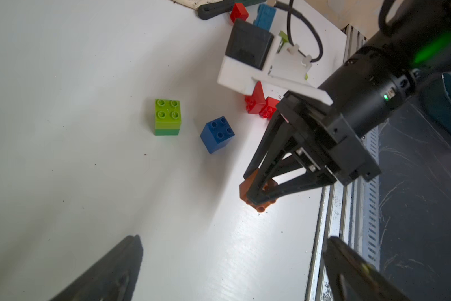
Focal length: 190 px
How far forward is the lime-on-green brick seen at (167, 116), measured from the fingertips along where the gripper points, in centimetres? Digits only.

16.4

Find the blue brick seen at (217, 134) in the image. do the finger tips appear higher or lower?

lower

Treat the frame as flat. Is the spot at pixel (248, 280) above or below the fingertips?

below

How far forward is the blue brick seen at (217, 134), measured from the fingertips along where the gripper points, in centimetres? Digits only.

16.8

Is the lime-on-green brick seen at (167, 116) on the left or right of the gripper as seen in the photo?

left

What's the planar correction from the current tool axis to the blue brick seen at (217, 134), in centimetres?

left 2.0, down 2.4

